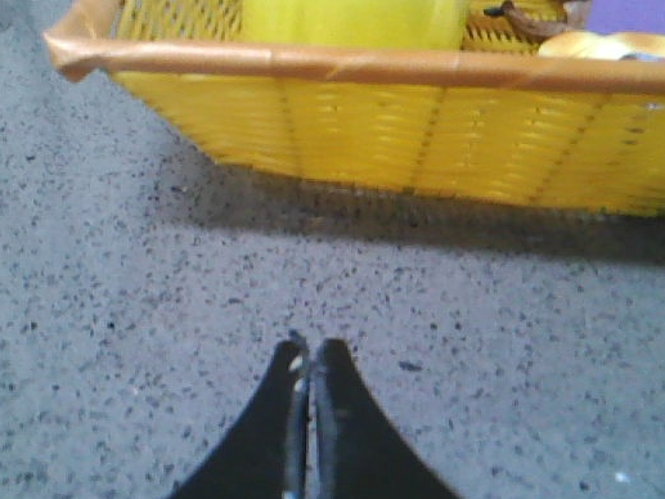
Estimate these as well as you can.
<question>Looking at this photo, what's the depth of the surface at [21, 368]?
1) 11.2 inches
2) 3.9 inches
3) 6.6 inches
4) 2.3 inches</question>
<answer>3</answer>
<question>Say which is nearer to the lens: the surface at [491, 22] or the surface at [207, 63].
1) the surface at [207, 63]
2) the surface at [491, 22]</question>
<answer>1</answer>
<question>The surface at [76, 77] closer than the surface at [310, 192]?
1) No
2) Yes</question>
<answer>2</answer>
